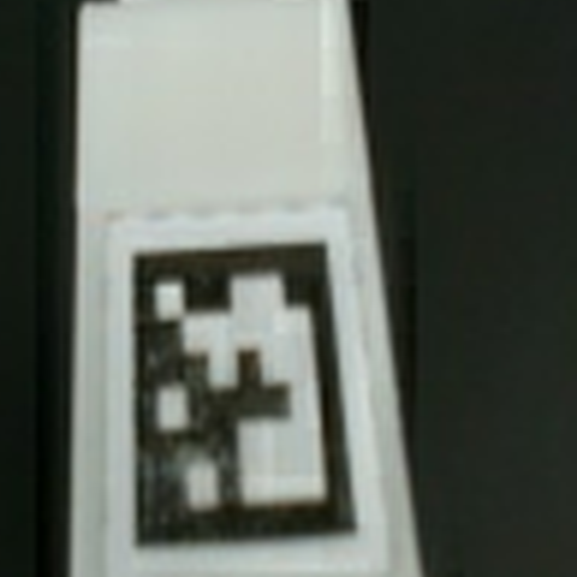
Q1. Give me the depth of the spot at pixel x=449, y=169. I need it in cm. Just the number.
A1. 18.3

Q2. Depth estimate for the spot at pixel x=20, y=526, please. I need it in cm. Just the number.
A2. 15.4

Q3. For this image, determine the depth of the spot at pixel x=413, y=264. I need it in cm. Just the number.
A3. 17.6

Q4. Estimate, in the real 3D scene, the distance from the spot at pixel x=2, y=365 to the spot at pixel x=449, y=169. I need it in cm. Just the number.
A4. 8.6

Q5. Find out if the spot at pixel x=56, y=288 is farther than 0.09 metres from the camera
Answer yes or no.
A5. Yes.

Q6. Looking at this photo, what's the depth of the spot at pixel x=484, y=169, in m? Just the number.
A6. 0.184

